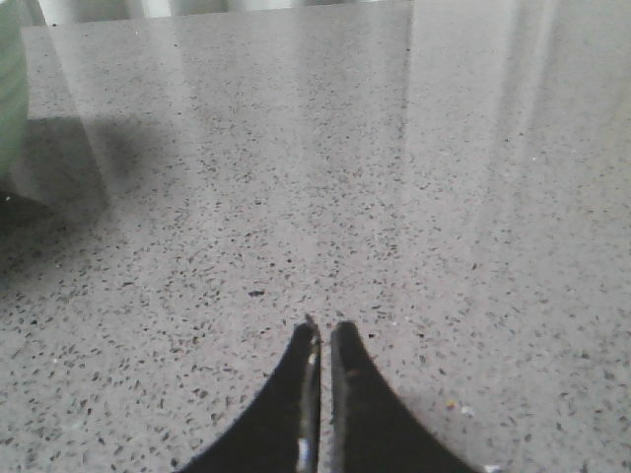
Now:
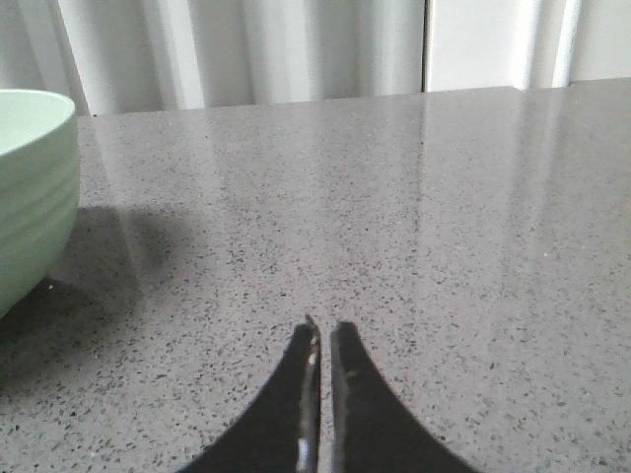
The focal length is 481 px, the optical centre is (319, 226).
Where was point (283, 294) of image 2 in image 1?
[258, 202]
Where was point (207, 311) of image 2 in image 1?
[177, 220]
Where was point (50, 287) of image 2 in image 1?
[8, 198]
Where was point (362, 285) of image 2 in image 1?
[341, 192]
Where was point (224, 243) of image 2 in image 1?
[194, 153]
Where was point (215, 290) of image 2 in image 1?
[185, 199]
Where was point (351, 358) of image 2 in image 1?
on the gripper
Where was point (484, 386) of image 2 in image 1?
[465, 286]
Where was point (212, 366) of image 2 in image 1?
[182, 272]
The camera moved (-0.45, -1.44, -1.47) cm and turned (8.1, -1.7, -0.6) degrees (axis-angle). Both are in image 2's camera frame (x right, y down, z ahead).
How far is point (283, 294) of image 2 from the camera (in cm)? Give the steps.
In image 1: (258, 202)
Lens distortion: small
Without the rotation = (258, 202) rotated by (-8.1, 1.7, 0.6) degrees = (272, 270)
Parallax in y = 270 - 294 = -24 px
Pixels from centre = 270 - 226 = 44 px
Depth = (focal length * move down - pixels from centre * move ahead) / parallax = (481 * (-1.44) - 44 * (-1.47)) / (-24) = (-692.64 - (-64.68)) / (-24) = -627.96 / (-24) = 26.2 cm
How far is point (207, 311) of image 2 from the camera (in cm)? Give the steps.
In image 1: (177, 220)
Lens distortion: small
Without the rotation = (177, 220) rotated by (-8.1, 1.7, 0.6) degrees = (191, 287)
Parallax in y = 287 - 311 = -24 px
Pixels from centre = 287 - 226 = 61 px
Depth = (focal length * move down - pixels from centre * move ahead) / parallax = (481 * (-1.44) - 61 * (-1.47)) / (-24) = (-692.64 - (-89.67)) / (-24) = -602.97 / (-24) = 25.1 cm
